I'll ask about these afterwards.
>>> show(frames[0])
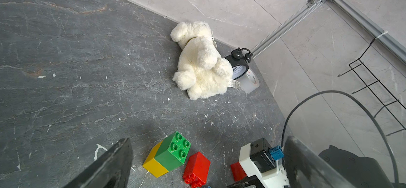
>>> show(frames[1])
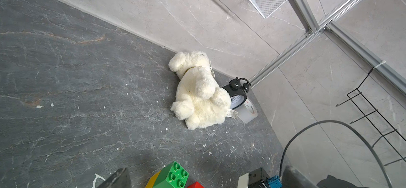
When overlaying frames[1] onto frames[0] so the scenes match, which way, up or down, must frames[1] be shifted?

Up

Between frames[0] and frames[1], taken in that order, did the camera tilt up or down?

Up

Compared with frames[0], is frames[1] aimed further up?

Yes

